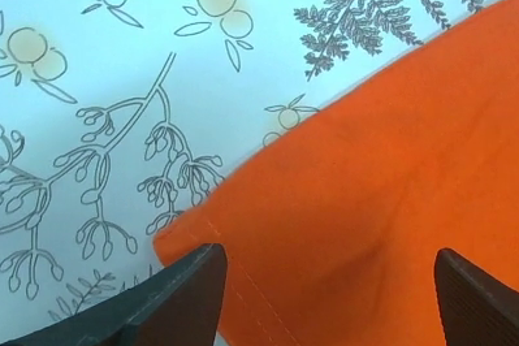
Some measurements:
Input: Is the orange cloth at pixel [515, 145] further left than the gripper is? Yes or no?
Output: No.
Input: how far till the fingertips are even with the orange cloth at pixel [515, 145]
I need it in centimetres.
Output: 4.8 centimetres forward.
